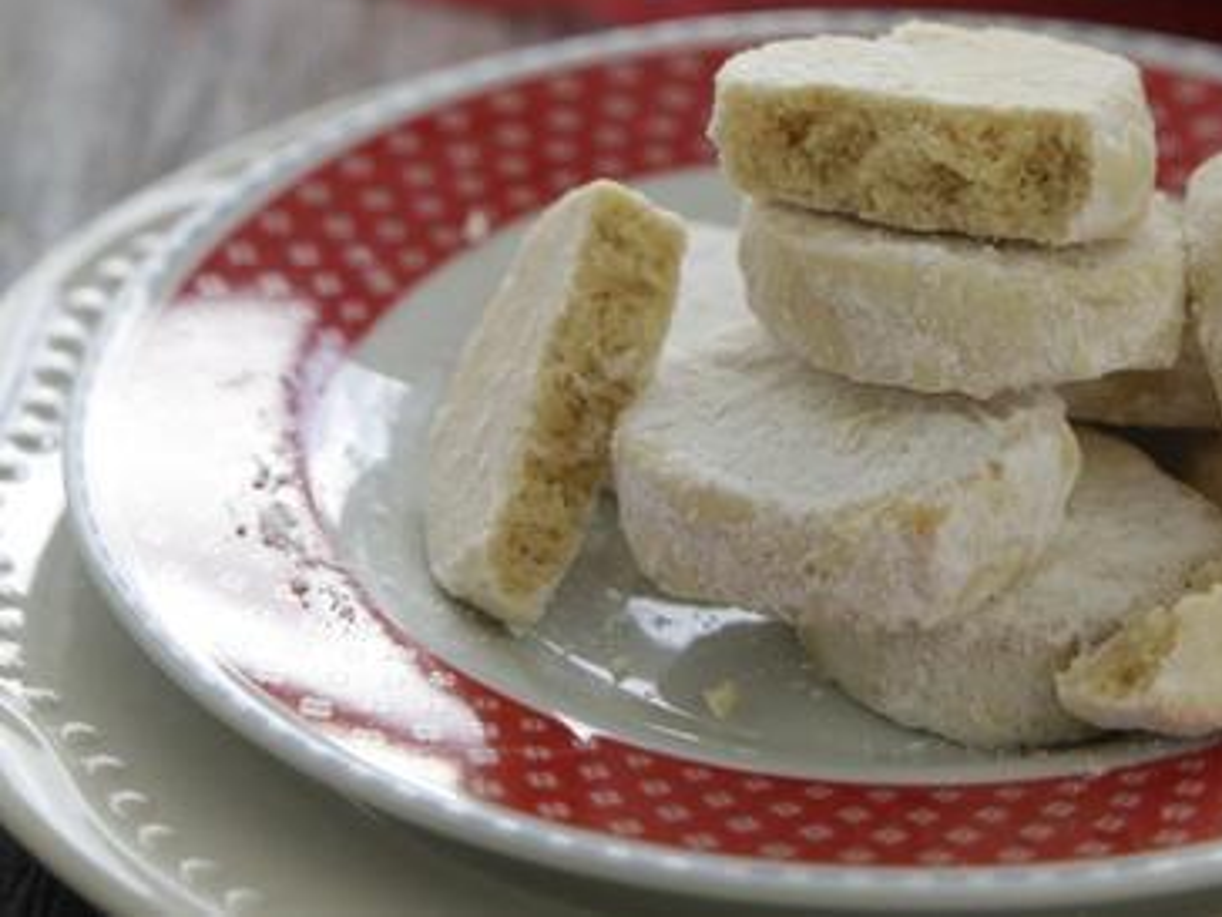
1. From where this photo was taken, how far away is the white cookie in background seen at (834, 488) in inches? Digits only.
25.1
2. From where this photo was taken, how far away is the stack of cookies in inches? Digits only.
24.9
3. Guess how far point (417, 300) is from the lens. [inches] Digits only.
28.1
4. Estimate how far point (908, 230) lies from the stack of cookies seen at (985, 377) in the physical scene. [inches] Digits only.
0.8
